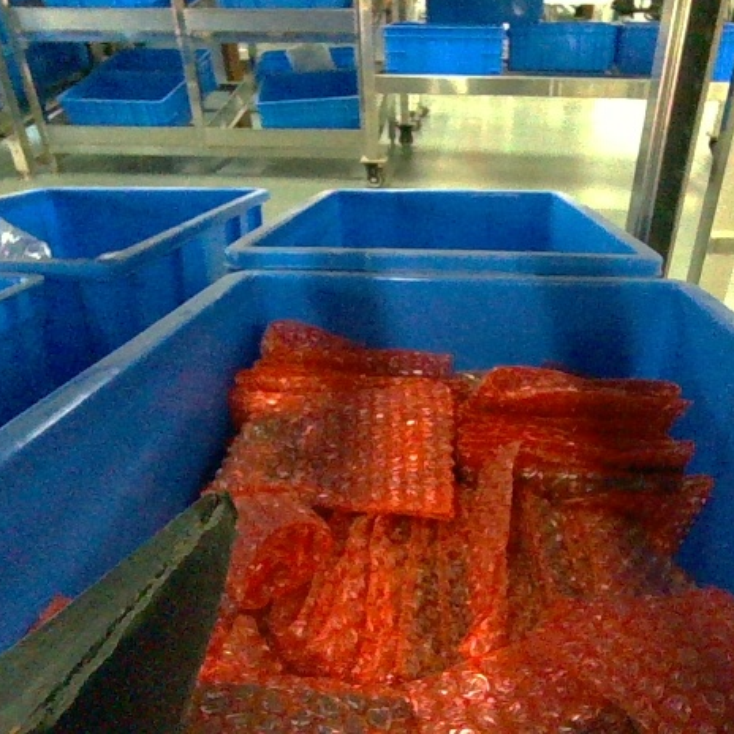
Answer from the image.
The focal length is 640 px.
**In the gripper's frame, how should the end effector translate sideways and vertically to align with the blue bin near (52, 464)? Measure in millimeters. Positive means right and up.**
[-160, -88]

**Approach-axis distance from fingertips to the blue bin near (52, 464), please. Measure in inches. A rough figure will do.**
5

